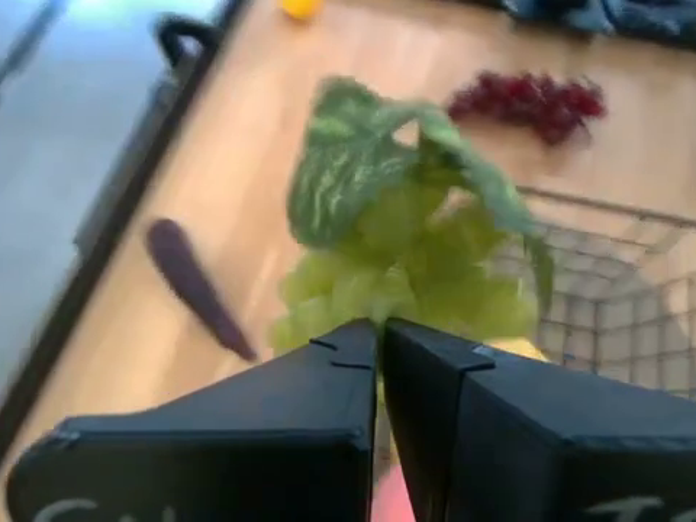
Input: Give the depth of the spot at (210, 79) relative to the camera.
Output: From the viewpoint of this photo, the spot at (210, 79) is 55.3 centimetres away.
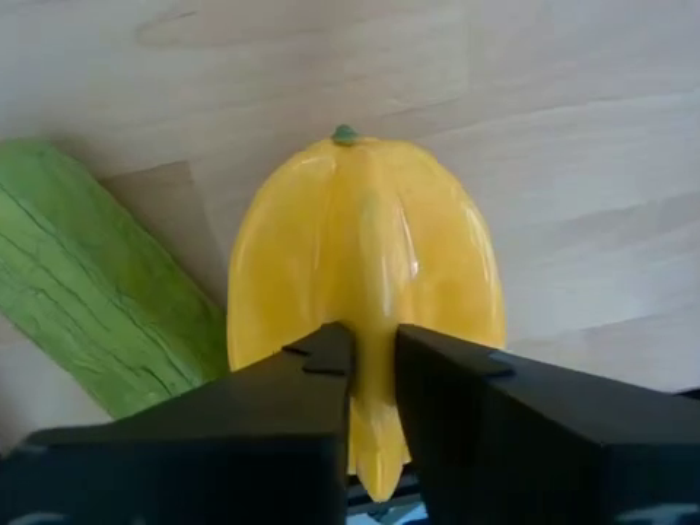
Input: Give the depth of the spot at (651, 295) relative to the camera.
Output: From the viewpoint of this photo, the spot at (651, 295) is 18.8 centimetres away.
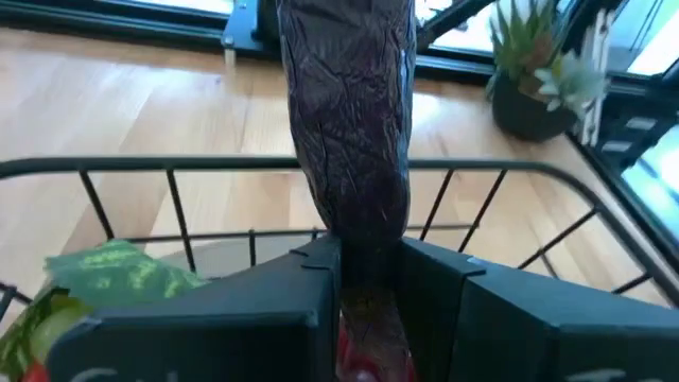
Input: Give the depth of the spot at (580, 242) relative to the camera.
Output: From the viewpoint of this photo, the spot at (580, 242) is 31.6 centimetres away.
